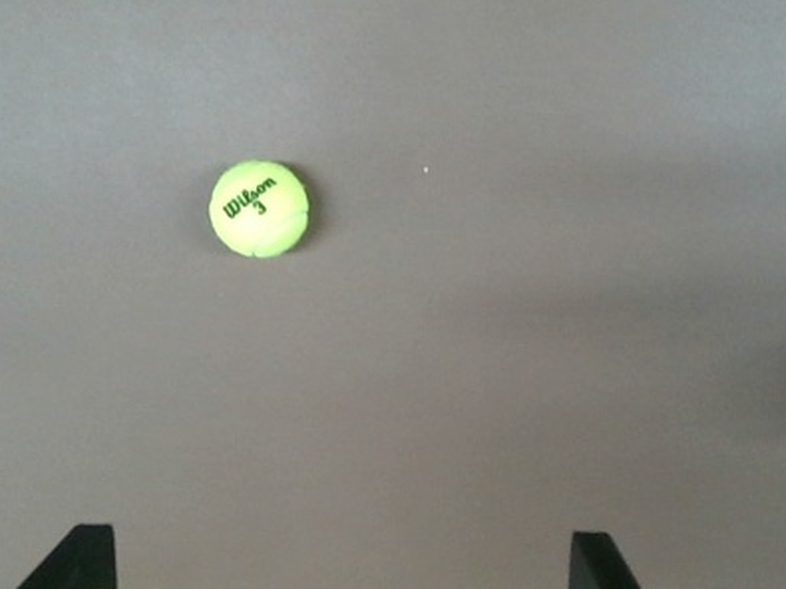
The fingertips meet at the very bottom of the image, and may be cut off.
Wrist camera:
Left of the end effector or right of it, where's the ball located at 259,209?
Answer: left
up or down in the cam view to aim at the ball located at 259,209
Answer: up
how far in front of the tool tip is the ball located at 259,209, along the approach
Give it in inches.
Answer: approx. 14.4 inches
